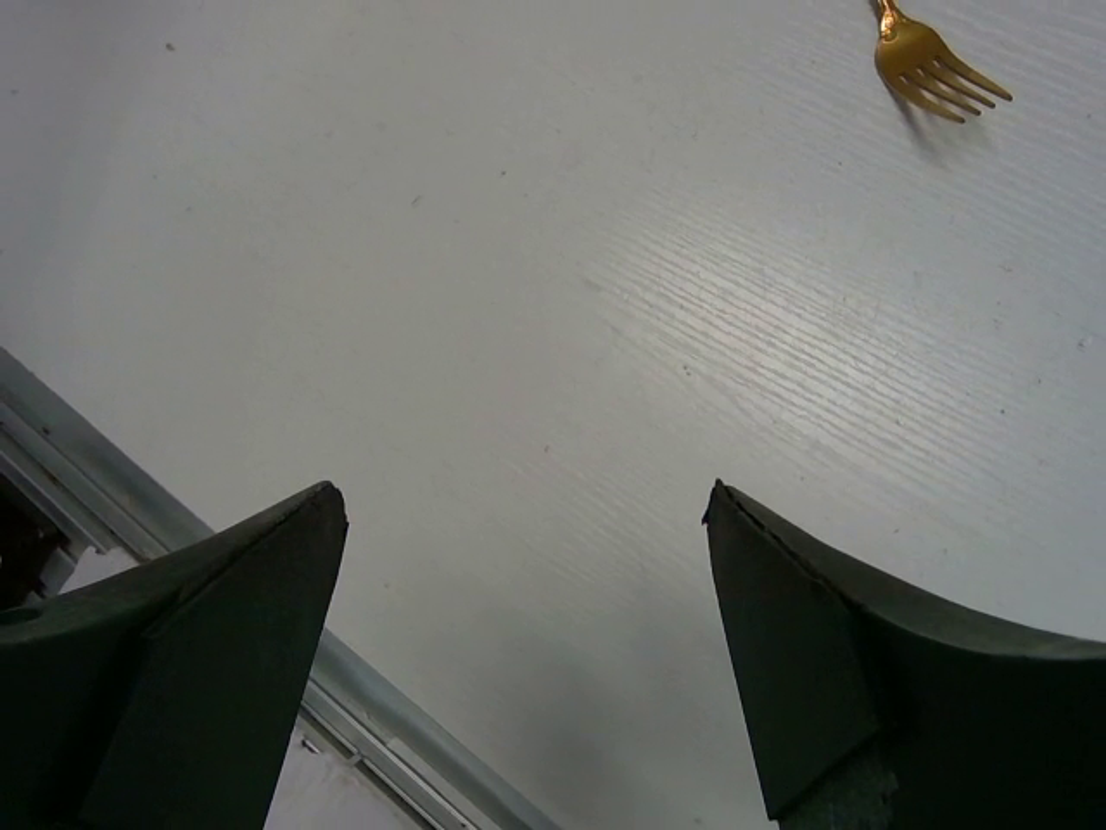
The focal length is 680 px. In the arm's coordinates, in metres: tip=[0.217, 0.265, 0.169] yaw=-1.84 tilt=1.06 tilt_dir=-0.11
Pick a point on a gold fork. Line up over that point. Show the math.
Gold fork: at (916, 64)
Spot straight below the gripper: (634, 515)
Offset right in the image ≈ 0.123 m
Offset up in the image ≈ 0.189 m
Image right, in the arm's axes = (cos(yaw), sin(yaw)) = (cos(-1.84), sin(-1.84)) = (-0.266, -0.964)
Image up, in the arm's axes = (-sin(yaw), cos(yaw)) = (0.964, -0.266)
Move = offset right × image right + offset up × image up = 0.123 × (-0.266, -0.964) + 0.189 × (0.964, -0.266) = (0.149, -0.169) m
Target = tip + move = (0.217, 0.265) + (0.149, -0.169) = (0.366, 0.096) m
Length of the move = √(0.149² + (-0.169)²) = 0.225 m
Lined up before the move (within 0.02 m)? 0.225 ≥ 0.02, so no
